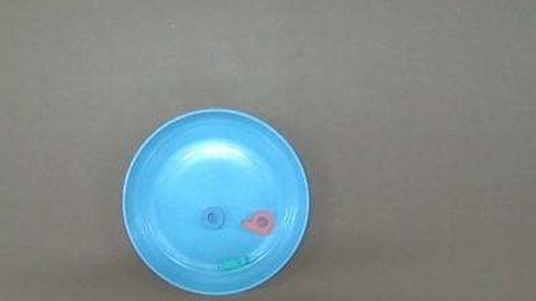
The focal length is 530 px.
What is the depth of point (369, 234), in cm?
58.6
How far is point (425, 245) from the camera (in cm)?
58.6
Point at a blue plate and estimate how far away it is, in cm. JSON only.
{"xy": [216, 192], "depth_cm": 58.0}
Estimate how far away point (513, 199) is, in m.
0.581
